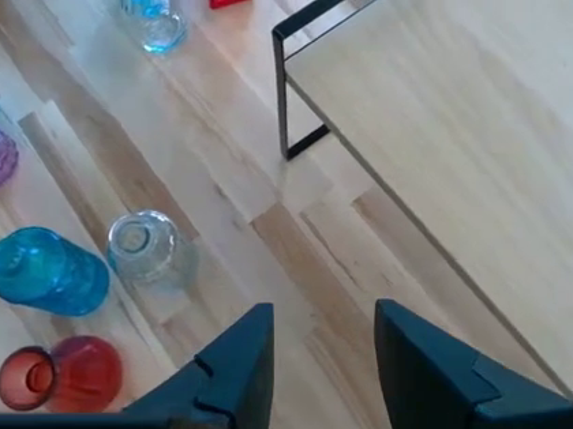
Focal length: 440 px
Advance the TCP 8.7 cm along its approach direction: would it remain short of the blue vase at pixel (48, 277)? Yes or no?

Yes.

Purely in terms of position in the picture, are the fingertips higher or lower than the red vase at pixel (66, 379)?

Higher.

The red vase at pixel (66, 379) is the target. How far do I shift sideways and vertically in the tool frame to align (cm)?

left 17.3 / down 15.5

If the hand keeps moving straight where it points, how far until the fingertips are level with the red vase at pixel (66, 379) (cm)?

17.5

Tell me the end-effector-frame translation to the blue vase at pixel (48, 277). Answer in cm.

left 19.3 / down 8.8 / forward 21.3

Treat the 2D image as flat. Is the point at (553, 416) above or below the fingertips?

Below.

